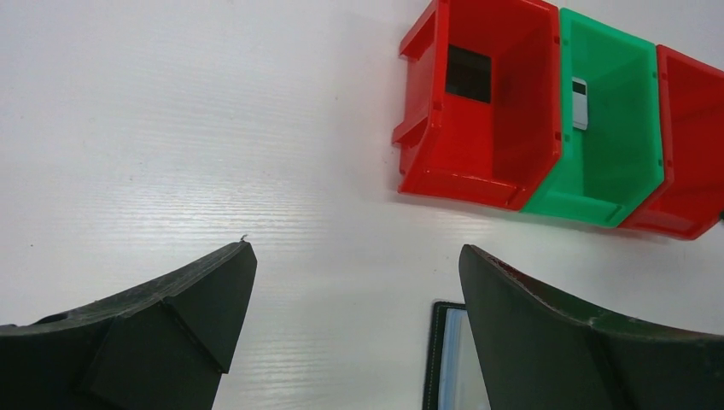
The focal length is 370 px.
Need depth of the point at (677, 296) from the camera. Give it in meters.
0.430 m
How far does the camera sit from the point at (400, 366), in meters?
0.311 m
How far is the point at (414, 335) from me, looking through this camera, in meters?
0.318 m
